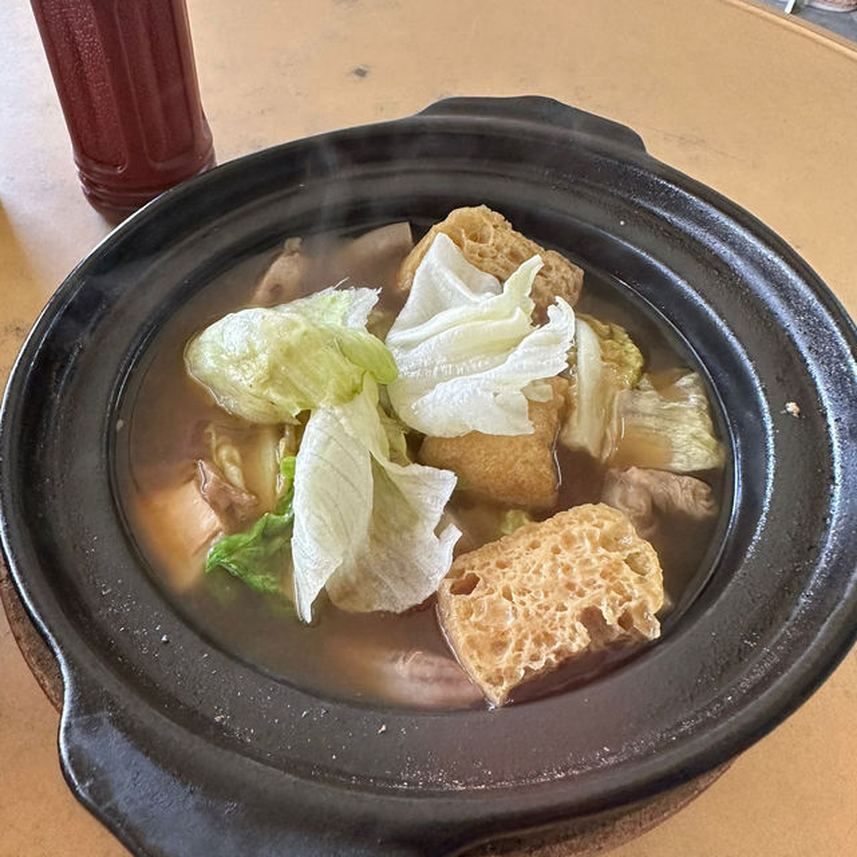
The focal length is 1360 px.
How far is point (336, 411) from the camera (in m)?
0.36
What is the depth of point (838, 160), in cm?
52.2
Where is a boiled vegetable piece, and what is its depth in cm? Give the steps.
Location: (473, 347)
Endpoints: (449, 435), (489, 275)
Apparent size = √((489 − 449)² + (435 − 275)²) = 165 px
Actual size ≈ 4.7 cm
Depth = focal length × actual size / apparent size = 1360 × 4.7 / 165 = 38.7 cm
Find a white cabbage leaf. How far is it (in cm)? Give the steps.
Location: (364, 514)
Endpoints: (343, 405), (383, 608)
Apparent size = √((383 − 343)² + (608 − 405)²) = 207 px
Actual size ≈ 5.5 cm
Depth = focal length × actual size / apparent size = 1360 × 5.5 / 207 = 36.1 cm
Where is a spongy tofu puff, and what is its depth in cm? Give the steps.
Location: (551, 597)
Endpoints: (449, 640), (652, 552)
Apparent size = √((652 − 449)² + (640 − 552)²) = 221 px
Actual size ≈ 5.6 cm
Depth = focal length × actual size / apparent size = 1360 × 5.6 / 221 = 34.5 cm
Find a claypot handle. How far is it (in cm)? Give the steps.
Location: (542, 117)
Endpoints: (425, 109), (642, 138)
Apparent size = √((642 − 425)² + (138 − 109)²) = 219 px
Actual size ≈ 7.0 cm
Depth = focal length × actual size / apparent size = 1360 × 7.0 / 219 = 43.5 cm
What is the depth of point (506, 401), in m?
0.37
